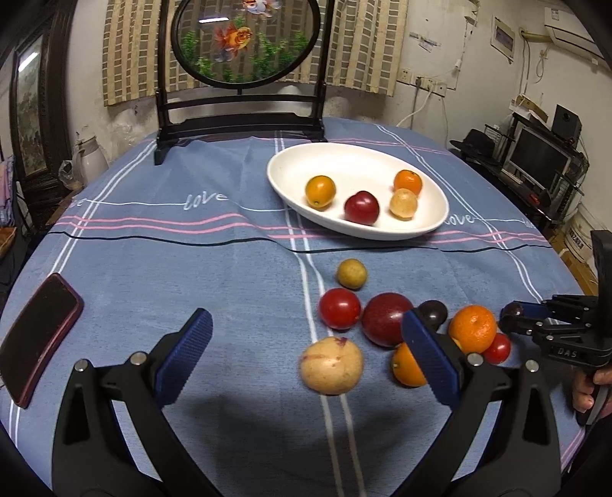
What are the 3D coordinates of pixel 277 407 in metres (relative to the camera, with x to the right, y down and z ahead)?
(-0.018, 0.106, 0.123)

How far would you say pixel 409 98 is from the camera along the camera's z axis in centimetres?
101.3

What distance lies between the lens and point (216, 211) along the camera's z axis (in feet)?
0.828

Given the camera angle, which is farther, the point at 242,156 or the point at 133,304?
the point at 242,156

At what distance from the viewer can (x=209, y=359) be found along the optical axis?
141mm

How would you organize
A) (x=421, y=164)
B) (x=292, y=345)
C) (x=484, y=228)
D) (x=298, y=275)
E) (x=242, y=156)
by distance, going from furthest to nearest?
(x=421, y=164) → (x=242, y=156) → (x=484, y=228) → (x=298, y=275) → (x=292, y=345)

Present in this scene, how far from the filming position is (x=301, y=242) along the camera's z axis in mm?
244

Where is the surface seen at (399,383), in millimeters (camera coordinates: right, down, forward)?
(68, 103, 139)

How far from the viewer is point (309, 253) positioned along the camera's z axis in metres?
0.236

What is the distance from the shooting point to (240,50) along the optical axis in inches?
13.26

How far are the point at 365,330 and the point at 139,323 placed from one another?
18.2 centimetres

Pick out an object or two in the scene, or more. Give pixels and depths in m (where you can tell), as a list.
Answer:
- black framed round goldfish screen (245,42)
- dark red phone (38,337)
- monitor (539,157)
- pale fruit (331,365): 0.126 m
- large red plum (384,319): 0.149 m
- white oval dish (291,163): 0.344 m

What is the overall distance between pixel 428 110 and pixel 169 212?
1.383 m

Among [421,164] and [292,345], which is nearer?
[292,345]

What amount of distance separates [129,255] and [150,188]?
0.148 m

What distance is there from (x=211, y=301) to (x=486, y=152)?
143.9 cm

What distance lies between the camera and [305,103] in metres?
1.009

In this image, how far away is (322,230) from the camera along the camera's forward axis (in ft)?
0.859
